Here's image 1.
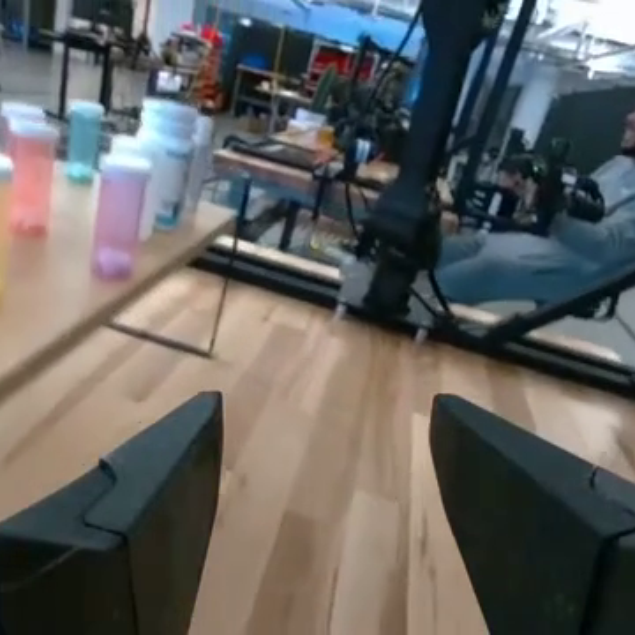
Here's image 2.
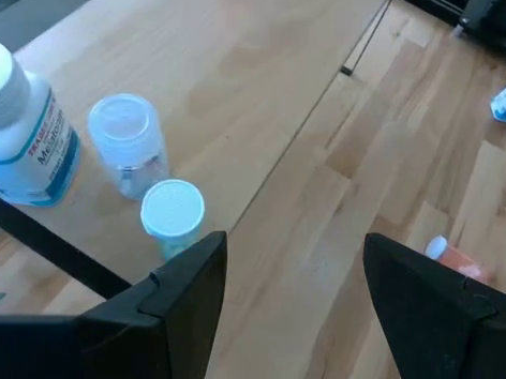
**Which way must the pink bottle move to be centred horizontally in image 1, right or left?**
right

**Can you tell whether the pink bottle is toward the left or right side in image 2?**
right

